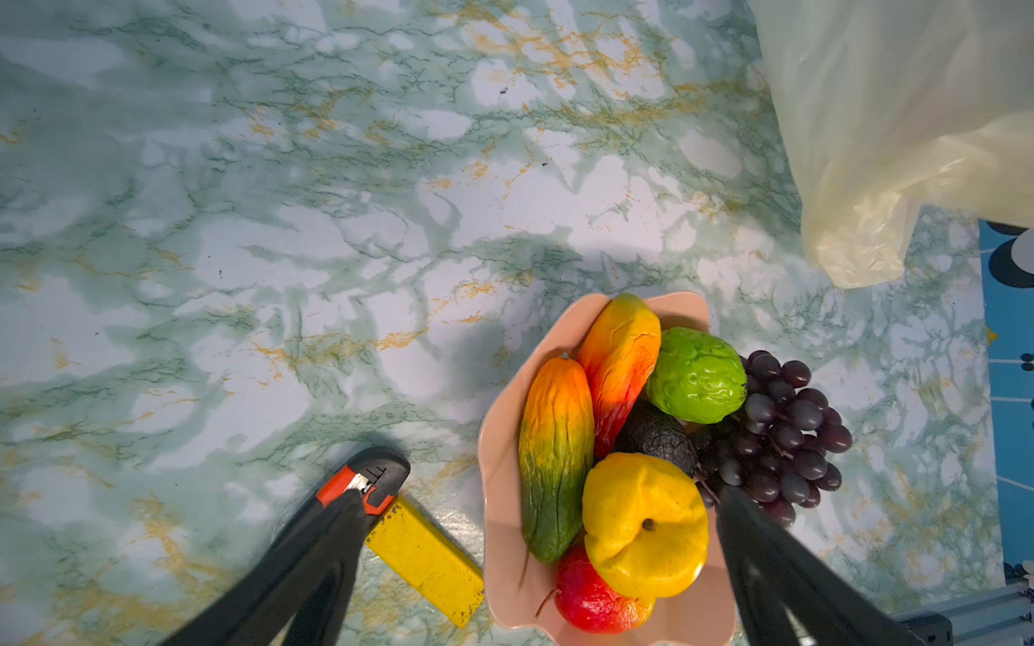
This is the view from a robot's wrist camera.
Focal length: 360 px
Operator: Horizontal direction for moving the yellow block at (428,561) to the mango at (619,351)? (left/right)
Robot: right
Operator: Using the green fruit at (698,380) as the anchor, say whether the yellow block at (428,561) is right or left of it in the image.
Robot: left
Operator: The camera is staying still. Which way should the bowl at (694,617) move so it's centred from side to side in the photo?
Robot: left
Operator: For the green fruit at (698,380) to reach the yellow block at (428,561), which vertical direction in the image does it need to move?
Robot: down
